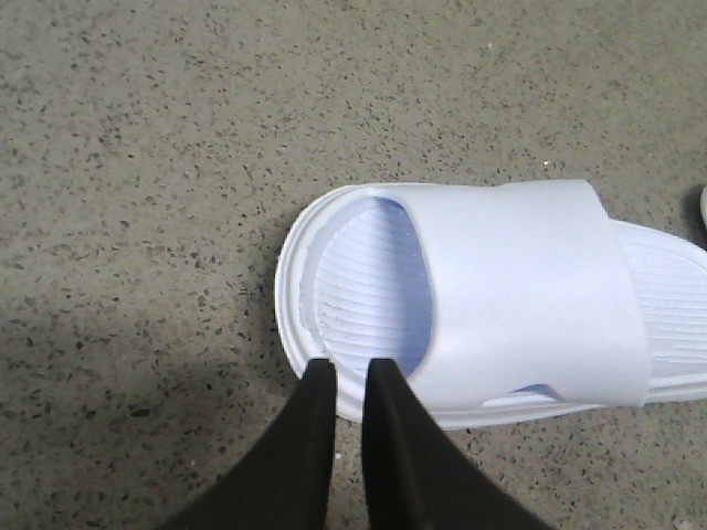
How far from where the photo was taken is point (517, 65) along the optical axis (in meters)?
0.333

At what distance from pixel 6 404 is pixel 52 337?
0.073 feet

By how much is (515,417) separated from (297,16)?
213 millimetres

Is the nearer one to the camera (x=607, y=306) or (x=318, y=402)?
(x=318, y=402)

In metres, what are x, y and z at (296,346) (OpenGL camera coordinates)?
(-0.018, -0.032, -0.171)

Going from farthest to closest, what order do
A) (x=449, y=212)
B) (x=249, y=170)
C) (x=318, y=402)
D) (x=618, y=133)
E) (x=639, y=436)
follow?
1. (x=618, y=133)
2. (x=639, y=436)
3. (x=249, y=170)
4. (x=449, y=212)
5. (x=318, y=402)

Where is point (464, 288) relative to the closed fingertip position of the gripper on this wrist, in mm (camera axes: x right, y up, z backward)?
(37, 18, -67)

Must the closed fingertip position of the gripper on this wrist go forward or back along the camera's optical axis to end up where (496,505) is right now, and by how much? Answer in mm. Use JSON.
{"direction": "back", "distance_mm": 50}

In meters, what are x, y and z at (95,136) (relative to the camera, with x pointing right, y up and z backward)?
(-0.097, 0.040, -0.205)

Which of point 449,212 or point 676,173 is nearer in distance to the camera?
point 449,212

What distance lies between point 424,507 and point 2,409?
0.145 meters

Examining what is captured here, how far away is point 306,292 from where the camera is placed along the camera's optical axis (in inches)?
6.97

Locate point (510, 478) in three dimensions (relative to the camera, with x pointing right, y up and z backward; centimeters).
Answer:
(6.1, -9.2, -21.4)

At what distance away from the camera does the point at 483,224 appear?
0.197 meters

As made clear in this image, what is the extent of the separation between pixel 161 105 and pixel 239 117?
0.103 feet

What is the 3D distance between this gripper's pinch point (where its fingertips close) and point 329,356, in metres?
0.056

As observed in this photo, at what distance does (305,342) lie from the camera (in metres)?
0.169

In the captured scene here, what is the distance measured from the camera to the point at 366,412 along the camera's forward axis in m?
0.105

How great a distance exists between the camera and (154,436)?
0.171m

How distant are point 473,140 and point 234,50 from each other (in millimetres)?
128

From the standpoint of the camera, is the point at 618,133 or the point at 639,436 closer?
the point at 639,436

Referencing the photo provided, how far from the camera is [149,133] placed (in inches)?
8.46

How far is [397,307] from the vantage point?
0.193 metres

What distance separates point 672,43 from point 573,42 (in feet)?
0.382

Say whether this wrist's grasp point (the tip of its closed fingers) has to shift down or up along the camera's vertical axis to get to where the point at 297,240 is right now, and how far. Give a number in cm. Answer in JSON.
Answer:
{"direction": "up", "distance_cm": 3.4}

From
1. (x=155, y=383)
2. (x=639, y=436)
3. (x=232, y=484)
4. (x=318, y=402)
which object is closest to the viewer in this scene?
(x=232, y=484)

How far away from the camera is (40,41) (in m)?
0.213
